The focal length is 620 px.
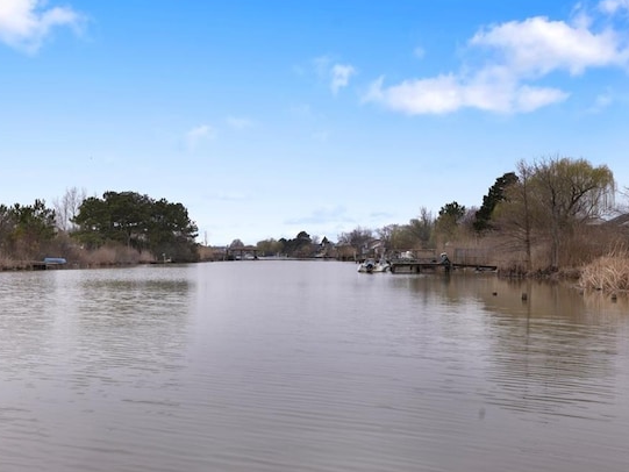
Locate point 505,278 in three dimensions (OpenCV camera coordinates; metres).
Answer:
(14.53, 3.24, 47.75)

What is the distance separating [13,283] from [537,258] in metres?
36.7

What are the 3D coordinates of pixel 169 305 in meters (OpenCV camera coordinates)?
(-5.26, 2.50, 22.36)

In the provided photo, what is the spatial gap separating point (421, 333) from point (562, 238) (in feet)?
119

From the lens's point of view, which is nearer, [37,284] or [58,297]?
[58,297]

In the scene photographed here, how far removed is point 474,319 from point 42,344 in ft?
39.0

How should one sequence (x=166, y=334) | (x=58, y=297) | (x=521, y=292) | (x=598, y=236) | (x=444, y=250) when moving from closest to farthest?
(x=166, y=334), (x=58, y=297), (x=521, y=292), (x=598, y=236), (x=444, y=250)

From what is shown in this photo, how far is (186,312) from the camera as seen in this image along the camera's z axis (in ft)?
64.7

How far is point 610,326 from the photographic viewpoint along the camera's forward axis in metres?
16.4

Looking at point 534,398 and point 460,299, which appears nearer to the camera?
point 534,398

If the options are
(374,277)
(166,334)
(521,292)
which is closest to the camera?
(166,334)

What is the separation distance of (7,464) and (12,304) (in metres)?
17.7

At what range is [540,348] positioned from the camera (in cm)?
1257

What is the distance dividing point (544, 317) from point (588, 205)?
43837mm

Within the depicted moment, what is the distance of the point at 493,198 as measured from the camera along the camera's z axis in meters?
72.3

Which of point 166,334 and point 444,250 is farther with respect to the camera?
point 444,250

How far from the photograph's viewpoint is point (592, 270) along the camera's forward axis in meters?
32.1

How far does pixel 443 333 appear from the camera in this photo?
49.2ft

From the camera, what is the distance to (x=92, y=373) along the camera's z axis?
9446 millimetres

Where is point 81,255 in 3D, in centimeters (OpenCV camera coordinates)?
(-2710, 224, 7181)

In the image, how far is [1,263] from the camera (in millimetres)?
54077

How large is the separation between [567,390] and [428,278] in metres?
41.3

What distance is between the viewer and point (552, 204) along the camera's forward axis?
49623 millimetres
